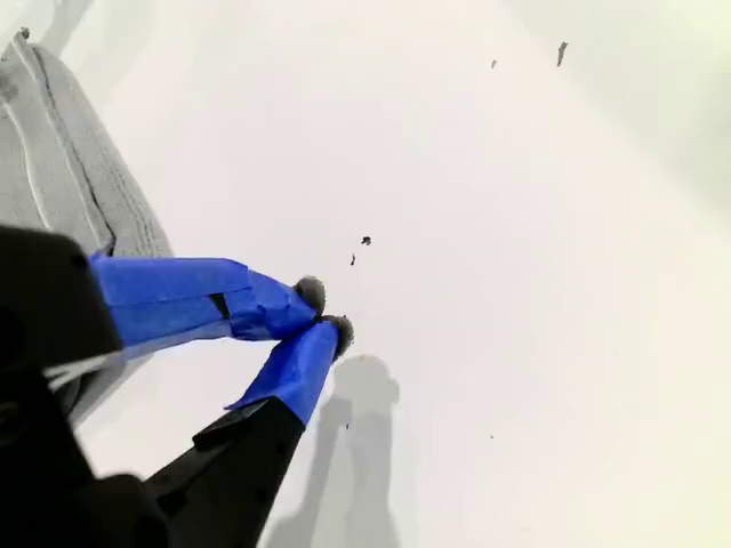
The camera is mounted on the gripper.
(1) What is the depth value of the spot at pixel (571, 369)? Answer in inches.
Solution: 5.6 inches
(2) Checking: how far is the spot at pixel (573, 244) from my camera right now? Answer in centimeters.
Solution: 15.2 centimeters
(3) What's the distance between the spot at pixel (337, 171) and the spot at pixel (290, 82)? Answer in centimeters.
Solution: 5.6 centimeters
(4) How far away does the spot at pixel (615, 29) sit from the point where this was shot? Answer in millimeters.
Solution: 166 millimeters
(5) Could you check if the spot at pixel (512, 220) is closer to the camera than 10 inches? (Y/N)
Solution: Y
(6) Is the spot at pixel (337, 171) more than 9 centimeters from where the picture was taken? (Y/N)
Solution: Y
